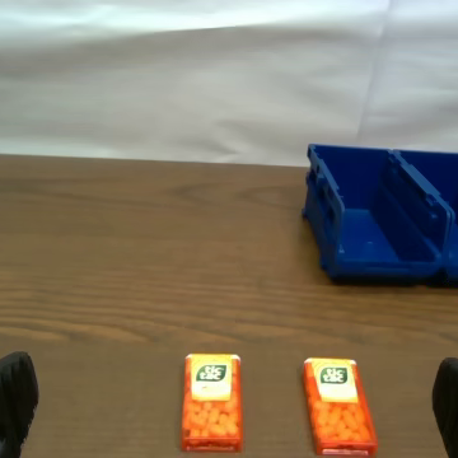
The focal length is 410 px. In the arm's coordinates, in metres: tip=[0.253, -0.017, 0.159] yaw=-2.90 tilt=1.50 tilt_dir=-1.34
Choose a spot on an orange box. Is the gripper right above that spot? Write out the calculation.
Orange box: at (211, 411)
Going straight down, the gripper lands: below the picture
Gap right in the picture ≈ -0.004 m
Gap up in the picture ≈ 0.099 m
Picture right, in the arm's axes = (cos(yaw), sin(yaw)) = (cos(-2.90), sin(-2.90)) = (-0.971, -0.239)
Picture up, in the arm's axes = (-sin(yaw), cos(yaw)) = (0.239, -0.971)
Move = gap right × picture right + gap up × picture up = -0.004 × (-0.971, -0.239) + 0.099 × (0.239, -0.971) = (0.028, -0.095) m
Goal = tip + move = (0.253, -0.017) + (0.028, -0.095) = (0.281, -0.112) m
Distance to move = √(0.028² + (-0.095)²) = 0.099 m
Lined up (within 0.02 m)? 0.099 ≥ 0.02, so no
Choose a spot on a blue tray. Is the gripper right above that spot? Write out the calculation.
Blue tray: at (420, 215)
Going straight down, the gripper lands: below the picture
Gap right in the picture ≈ 0.172 m
Gap up in the picture ≈ 0.285 m
Picture right, in the arm's axes = (cos(yaw), sin(yaw)) = (cos(-2.90), sin(-2.90)) = (-0.971, -0.239)
Picture up, in the arm's axes = (-sin(yaw), cos(yaw)) = (0.239, -0.971)
Move = gap right × picture right + gap up × picture up = 0.172 × (-0.971, -0.239) + 0.285 × (0.239, -0.971) = (-0.099, -0.318) m
Goal = tip + move = (0.253, -0.017) + (-0.099, -0.318) = (0.154, -0.335) m
Distance to move = √((-0.099)² + (-0.318)²) = 0.333 m
Lined up (within 0.02 m)? 0.333 ≥ 0.02, so no
